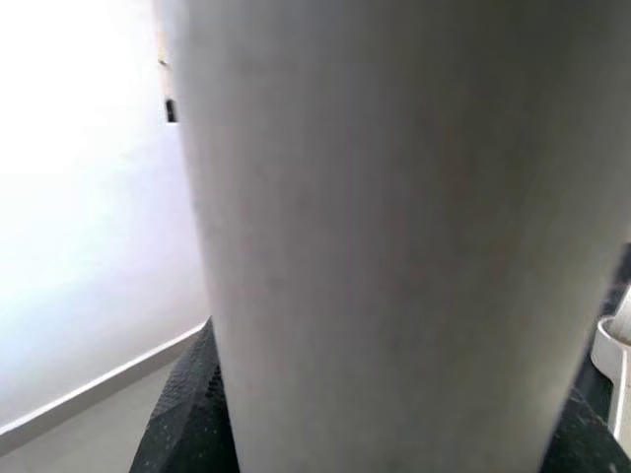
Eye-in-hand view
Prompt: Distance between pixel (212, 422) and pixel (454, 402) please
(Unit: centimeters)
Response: 3.7 cm.

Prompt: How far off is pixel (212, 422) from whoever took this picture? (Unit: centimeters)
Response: 6.2 cm.

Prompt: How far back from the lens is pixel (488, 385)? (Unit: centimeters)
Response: 5.6 cm.

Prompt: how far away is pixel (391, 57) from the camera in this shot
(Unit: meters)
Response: 0.044 m.

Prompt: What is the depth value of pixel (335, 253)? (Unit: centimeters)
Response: 5.1 cm.

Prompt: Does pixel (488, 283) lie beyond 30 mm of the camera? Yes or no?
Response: Yes.

